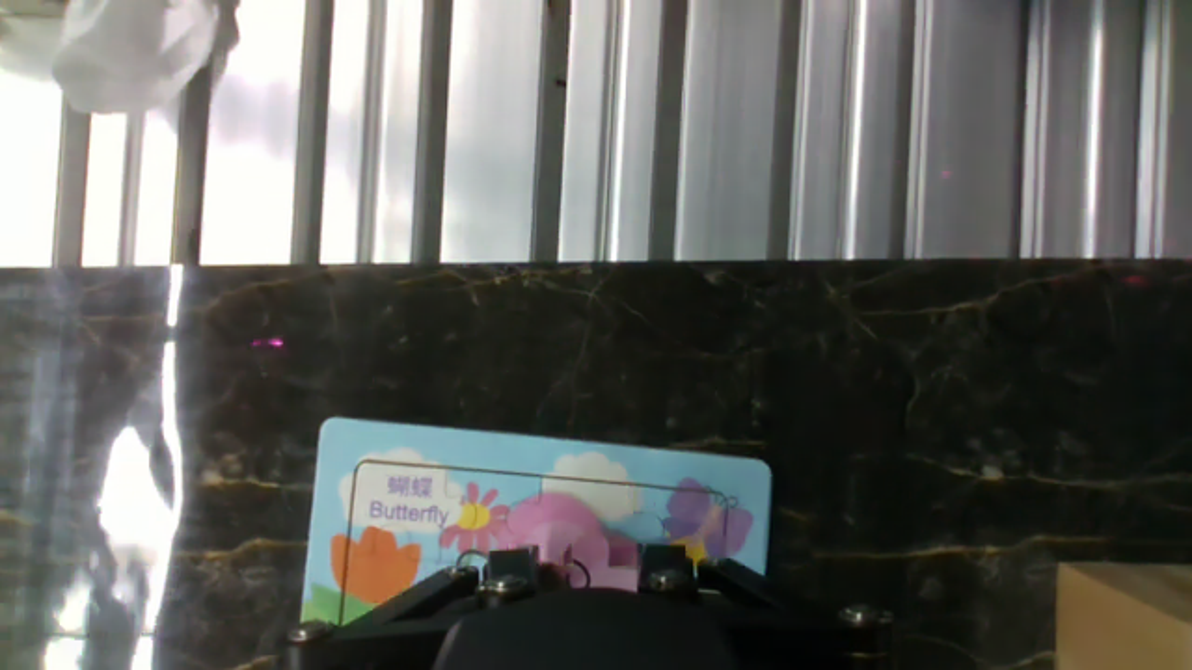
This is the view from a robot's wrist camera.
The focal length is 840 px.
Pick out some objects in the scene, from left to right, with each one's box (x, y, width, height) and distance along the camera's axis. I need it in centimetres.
- white plastic bag: [52, 0, 168, 114]; 27.0 cm
- butterfly puzzle board: [302, 419, 469, 206]; 27.4 cm
- cardboard box: [1056, 564, 136, 106]; 25.0 cm

